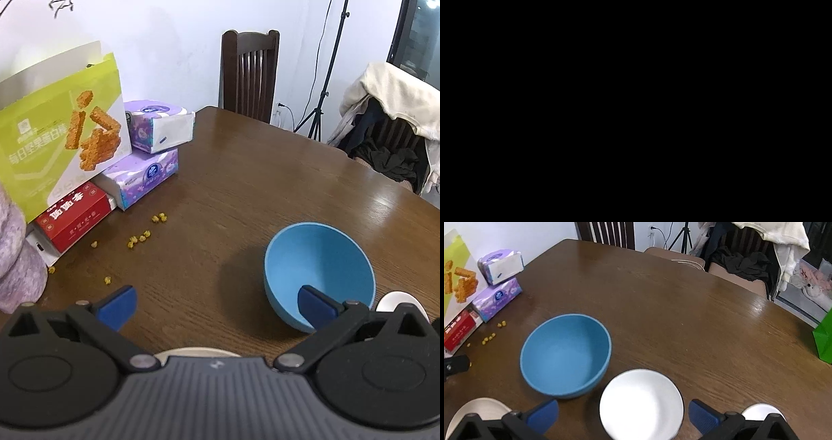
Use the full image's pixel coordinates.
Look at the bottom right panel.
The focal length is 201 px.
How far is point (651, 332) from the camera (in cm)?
41.2
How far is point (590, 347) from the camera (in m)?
0.368
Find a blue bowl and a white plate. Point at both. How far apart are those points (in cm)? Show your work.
Blue bowl: at (566, 355), depth ~ 37.0 cm
White plate: at (641, 409), depth ~ 31.2 cm
Gap across the image ~ 16.2 cm
Depth gap = 37.0 - 31.2 = 5.8 cm
Total distance = sqrt(gap across the image**2 + depth gap**2) = sqrt(16.2**2 + 5.8**2) = 17.2 cm
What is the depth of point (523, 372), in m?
0.282
